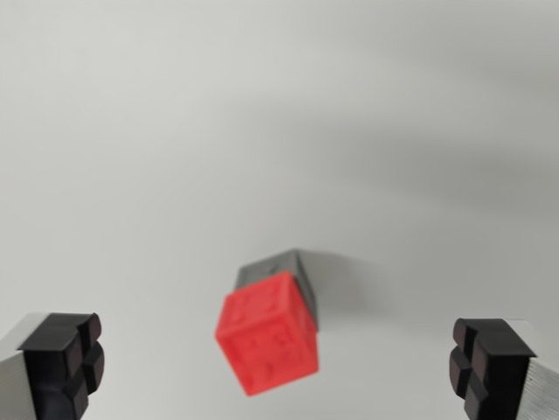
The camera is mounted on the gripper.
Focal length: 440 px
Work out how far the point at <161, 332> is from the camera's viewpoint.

Approx. 0.415 m

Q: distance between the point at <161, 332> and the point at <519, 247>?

Approx. 0.328 m

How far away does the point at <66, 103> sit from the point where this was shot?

Approx. 0.354 m

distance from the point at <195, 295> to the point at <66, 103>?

Approx. 0.192 m

